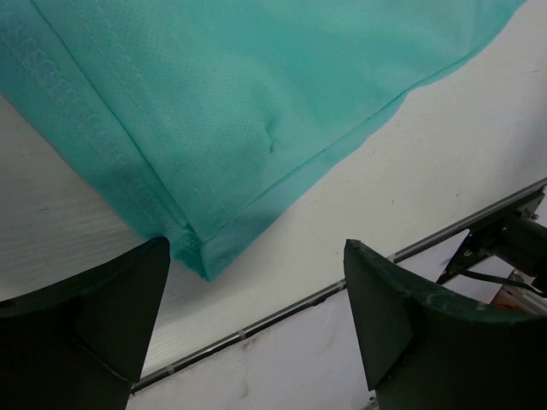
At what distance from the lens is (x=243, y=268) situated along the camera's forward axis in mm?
201

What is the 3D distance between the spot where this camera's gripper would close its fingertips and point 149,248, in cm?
4.5

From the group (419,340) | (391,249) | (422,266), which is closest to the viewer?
(419,340)

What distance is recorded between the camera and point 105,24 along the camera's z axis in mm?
102

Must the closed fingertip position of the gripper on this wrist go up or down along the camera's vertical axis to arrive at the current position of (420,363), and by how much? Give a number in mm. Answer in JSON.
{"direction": "down", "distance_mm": 17}

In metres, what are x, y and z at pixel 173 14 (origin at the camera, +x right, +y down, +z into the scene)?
(-0.031, -0.065, 0.111)

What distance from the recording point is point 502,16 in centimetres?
20.9

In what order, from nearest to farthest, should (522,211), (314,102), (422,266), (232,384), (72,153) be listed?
(72,153), (314,102), (232,384), (422,266), (522,211)

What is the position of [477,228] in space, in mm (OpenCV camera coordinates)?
(247, 24, 390)

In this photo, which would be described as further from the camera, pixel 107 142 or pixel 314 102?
pixel 314 102

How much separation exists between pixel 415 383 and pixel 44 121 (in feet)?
0.42

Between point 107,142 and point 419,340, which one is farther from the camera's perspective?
point 107,142

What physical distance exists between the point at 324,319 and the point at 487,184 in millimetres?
232

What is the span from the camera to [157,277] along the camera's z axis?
135 millimetres

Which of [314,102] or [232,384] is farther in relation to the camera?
[232,384]

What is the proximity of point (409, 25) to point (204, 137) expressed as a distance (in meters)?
0.12

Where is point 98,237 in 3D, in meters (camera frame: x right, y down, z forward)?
(-0.070, 0.012, 0.138)

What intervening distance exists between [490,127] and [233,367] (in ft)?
0.96

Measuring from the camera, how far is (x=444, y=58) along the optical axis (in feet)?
0.66

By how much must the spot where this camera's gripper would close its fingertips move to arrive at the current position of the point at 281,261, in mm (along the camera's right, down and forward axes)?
(15, 18, 70)

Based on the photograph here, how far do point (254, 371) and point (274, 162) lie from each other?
7.44 inches

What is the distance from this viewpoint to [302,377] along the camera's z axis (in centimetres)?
34.3

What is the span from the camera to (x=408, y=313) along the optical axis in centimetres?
7.8

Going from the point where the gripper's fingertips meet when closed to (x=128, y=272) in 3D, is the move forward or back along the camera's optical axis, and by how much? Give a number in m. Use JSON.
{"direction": "back", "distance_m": 0.042}

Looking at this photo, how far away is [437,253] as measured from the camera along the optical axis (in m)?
0.36

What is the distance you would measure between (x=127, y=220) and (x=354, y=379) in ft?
1.39

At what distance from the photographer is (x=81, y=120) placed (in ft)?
0.37
